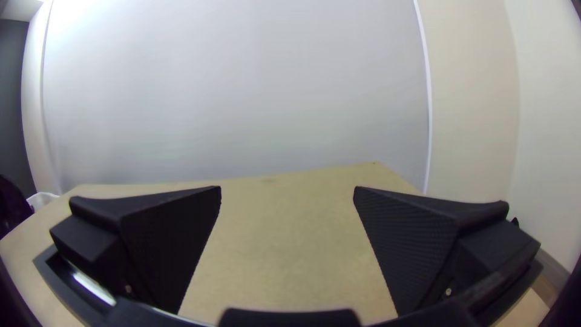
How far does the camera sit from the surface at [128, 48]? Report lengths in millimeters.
about 535 mm

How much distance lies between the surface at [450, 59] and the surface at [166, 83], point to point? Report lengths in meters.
about 0.938 m

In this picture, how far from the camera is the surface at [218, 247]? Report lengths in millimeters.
about 276 mm

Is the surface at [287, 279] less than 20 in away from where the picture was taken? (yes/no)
yes

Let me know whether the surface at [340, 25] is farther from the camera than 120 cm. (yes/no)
no

